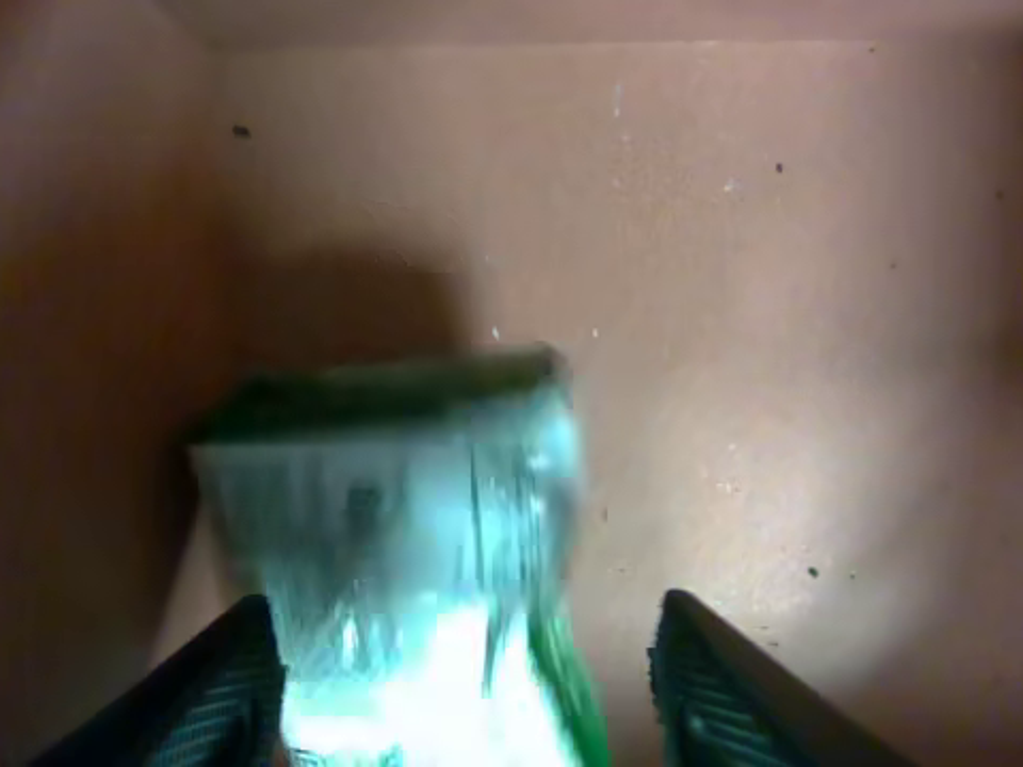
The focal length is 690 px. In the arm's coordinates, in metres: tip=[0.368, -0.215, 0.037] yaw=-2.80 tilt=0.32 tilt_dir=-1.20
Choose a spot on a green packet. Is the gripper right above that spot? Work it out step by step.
Green packet: at (397, 512)
Where the gripper would land: (466, 599)
Offset right in the picture ≈ -0.010 m
Offset up in the picture ≈ 0.014 m
Picture right, in the arm's axes = (cos(yaw), sin(yaw)) = (cos(-2.80), sin(-2.80)) = (-0.942, -0.335)
Picture up, in the arm's axes = (-sin(yaw), cos(yaw)) = (0.335, -0.942)
Move = offset right × picture right + offset up × picture up = -0.010 × (-0.942, -0.335) + 0.014 × (0.335, -0.942) = (0.014, -0.010) m
New position = tip + move = (0.368, -0.215) + (0.014, -0.010) = (0.382, -0.225) m
Length of the move = √(0.014² + (-0.010)²) = 0.017 m
Lined up (within 0.02 m)? 0.017 < 0.02, so yes
